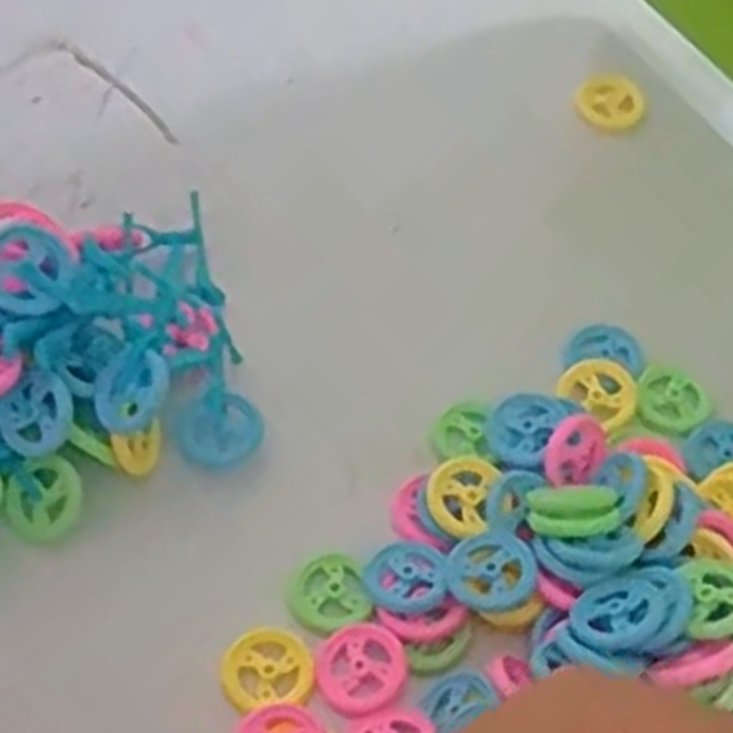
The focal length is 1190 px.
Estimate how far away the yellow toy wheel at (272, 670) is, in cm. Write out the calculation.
Edge pixels: (218, 673), (315, 673)
Physical span ~ 3.2 cm
Apparent span = 315 - 218 = 97 px
Depth = focal length * physical span / apparent span = 1190 * 3.2 / 97 = 39.3 cm
